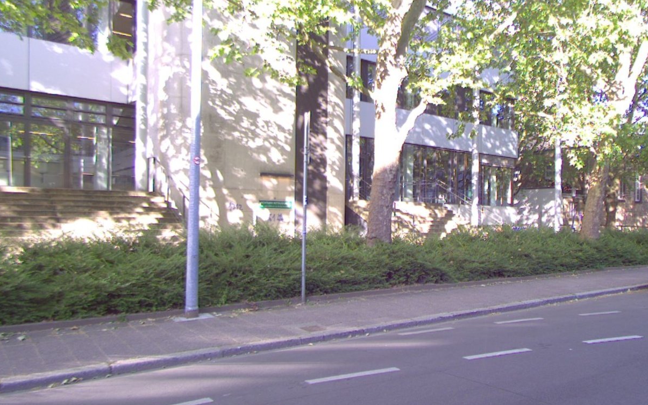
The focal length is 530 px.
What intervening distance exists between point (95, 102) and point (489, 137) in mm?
21763

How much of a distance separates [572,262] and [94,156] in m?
17.1

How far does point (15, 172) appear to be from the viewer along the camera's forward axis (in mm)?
21515

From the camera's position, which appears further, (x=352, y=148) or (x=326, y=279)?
(x=352, y=148)

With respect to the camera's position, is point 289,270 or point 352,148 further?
point 352,148

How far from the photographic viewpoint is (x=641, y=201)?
49.1 meters

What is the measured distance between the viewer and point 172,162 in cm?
1716

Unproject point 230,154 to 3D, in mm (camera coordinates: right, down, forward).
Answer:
(-2928, -1454, 17449)

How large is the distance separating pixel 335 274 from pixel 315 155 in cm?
978

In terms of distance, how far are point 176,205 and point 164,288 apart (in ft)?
30.0

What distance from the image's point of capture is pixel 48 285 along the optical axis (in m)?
7.85

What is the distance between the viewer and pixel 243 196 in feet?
58.0

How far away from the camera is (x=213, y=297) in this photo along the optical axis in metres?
8.75

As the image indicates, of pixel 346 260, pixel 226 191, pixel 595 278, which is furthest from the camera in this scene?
pixel 226 191

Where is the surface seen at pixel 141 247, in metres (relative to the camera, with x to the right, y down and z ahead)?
(-3.12, 0.75, 9.53)

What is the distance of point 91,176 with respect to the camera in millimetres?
20034

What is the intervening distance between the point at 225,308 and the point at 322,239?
3720mm

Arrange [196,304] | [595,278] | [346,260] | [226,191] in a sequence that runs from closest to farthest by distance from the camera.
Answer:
[196,304] → [346,260] → [595,278] → [226,191]

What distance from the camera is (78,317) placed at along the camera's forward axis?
24.7 ft

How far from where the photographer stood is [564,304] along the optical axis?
1002 centimetres

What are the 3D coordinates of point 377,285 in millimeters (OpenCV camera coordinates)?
(1076, 1584, 10532)

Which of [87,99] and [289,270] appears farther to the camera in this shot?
[87,99]

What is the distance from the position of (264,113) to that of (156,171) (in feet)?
12.7
